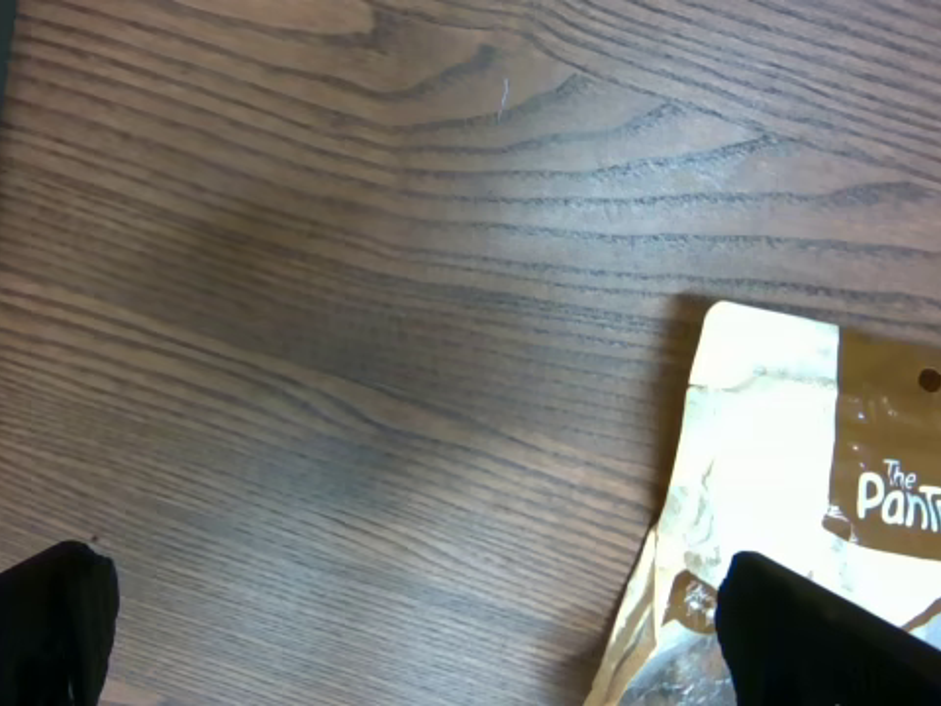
Operator: How far forward, along the gripper's axis, is the packet from the tips of the jaws? Answer in a sentence.
Robot: The approach-axis offset between the TCP and the packet is 3.4 inches.
Operator: so is the packet left of the tool tip or what
(yes/no)
Robot: no
